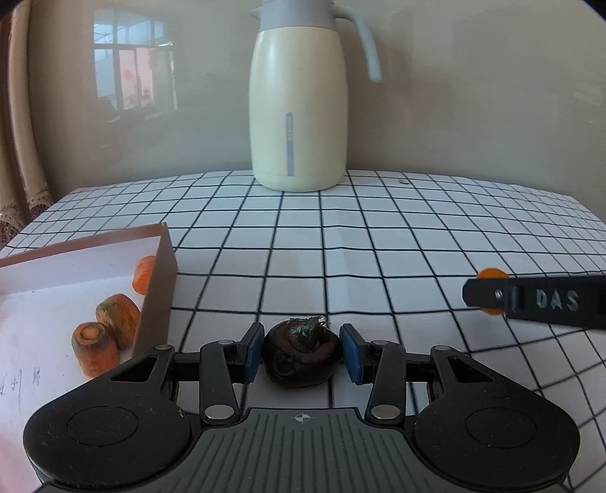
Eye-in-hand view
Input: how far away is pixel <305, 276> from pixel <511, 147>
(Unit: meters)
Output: 0.495
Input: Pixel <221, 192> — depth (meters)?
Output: 0.365
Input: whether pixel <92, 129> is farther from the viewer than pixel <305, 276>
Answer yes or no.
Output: yes
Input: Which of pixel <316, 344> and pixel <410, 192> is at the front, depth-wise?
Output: pixel <316, 344>
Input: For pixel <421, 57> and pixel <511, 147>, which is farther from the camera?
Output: pixel <511, 147>
